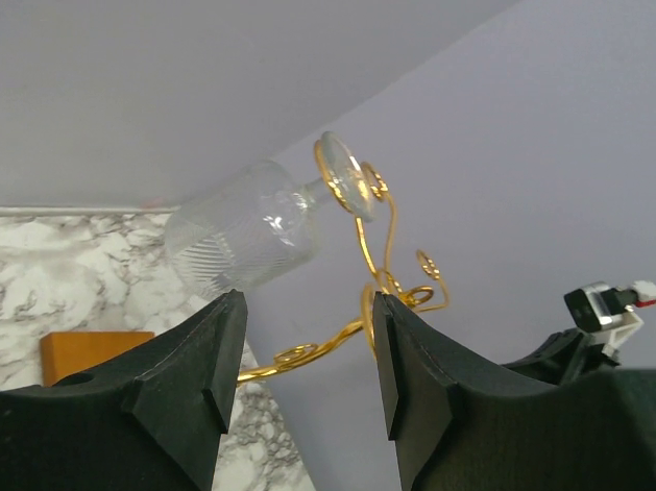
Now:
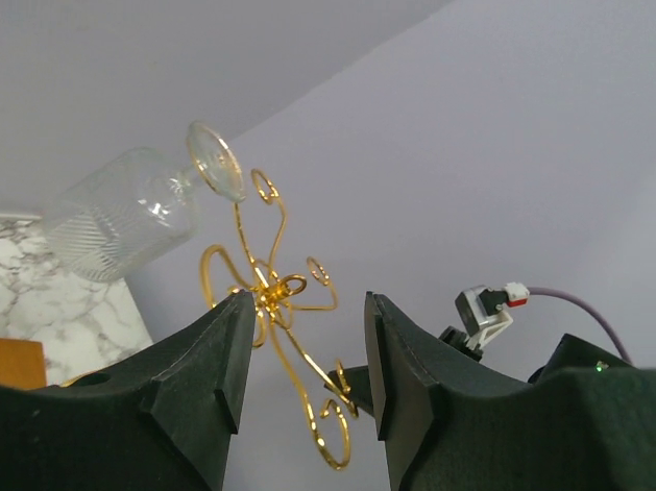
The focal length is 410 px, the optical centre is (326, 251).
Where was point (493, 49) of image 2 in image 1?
[615, 26]
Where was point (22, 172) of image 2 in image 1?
[133, 169]
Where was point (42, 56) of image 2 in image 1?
[170, 61]
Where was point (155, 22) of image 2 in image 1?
[275, 20]
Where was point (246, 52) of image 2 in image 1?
[351, 43]
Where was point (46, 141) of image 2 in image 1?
[158, 140]
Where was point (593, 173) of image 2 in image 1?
out of view
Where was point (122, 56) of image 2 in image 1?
[239, 56]
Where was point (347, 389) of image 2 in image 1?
hidden
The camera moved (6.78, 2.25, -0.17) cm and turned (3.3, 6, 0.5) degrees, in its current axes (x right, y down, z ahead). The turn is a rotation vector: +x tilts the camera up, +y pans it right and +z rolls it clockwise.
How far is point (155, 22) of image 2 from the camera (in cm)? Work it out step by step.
Same point in image 1: (275, 20)
Lens distortion: small
Without the rotation = (275, 20) rotated by (-3.3, -6, -0.5) degrees = (231, 47)
Parallax in x = 231 - 155 = 76 px
Pixels from centre = 231 - 326 = -95 px
Depth = (focal length * move right - pixels from centre * move ahead) / parallax = (410 * 6.78 - (-95) * (-0.17)) / 76 = (2779.8 - 16.15) / 76 = 2763.65 / 76 = 36.4 cm
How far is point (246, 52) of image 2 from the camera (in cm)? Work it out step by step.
Same point in image 1: (351, 43)
Lens distortion: small
Without the rotation = (351, 43) rotated by (-3.3, -6, -0.5) degrees = (306, 72)
Parallax in x = 306 - 246 = 60 px
Pixels from centre = 306 - 326 = -20 px
Depth = (focal length * move right - pixels from centre * move ahead) / parallax = (410 * 6.78 - (-20) * (-0.17)) / 60 = (2779.8 - 3.4) / 60 = 2776.4 / 60 = 46.3 cm
